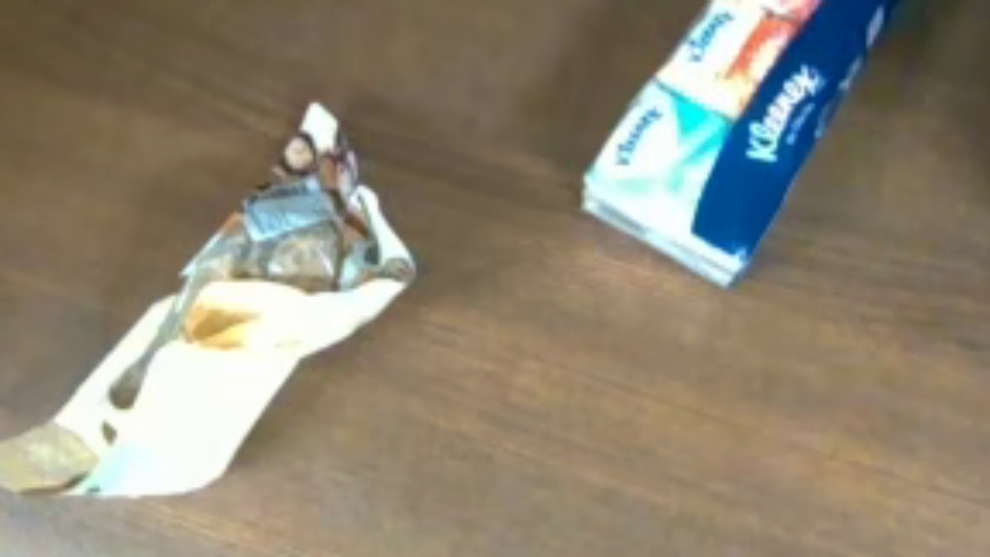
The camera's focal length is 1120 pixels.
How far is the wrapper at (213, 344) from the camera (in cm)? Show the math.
Real span ≈ 17.1 cm
Edge pixels: (66, 494), (367, 187)
Apparent span = sqrt((367 - 66)^2 + (494 - 187)^2) = 430 px
Distance = focal length * real span / apparent span = 1120 * 17.1 / 430 = 44.5 cm
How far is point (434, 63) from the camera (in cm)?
54.6
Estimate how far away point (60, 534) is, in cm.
49.7
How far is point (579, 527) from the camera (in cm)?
47.0
